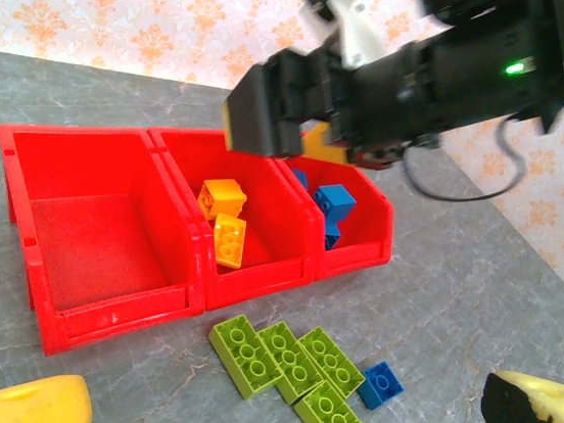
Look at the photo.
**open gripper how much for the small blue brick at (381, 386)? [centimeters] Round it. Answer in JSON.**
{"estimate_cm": 4}

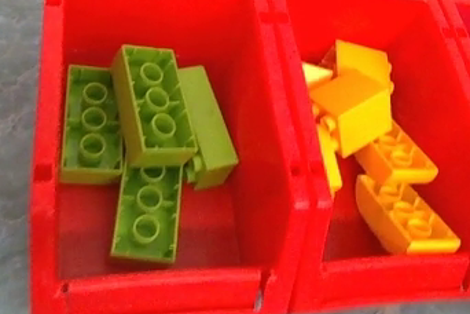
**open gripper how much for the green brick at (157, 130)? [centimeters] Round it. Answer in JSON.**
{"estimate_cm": 4}

